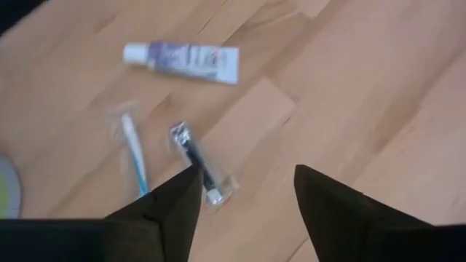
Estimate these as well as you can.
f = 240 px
Prompt: Suppose the slim toothbrush @ <134, 154> gets bumped leftward in the photo. Does that move it toward the centre?
Response: no

Prompt: Would the slim toothbrush @ <134, 154> mostly fit inside a crop of the image's right half?
Response: no

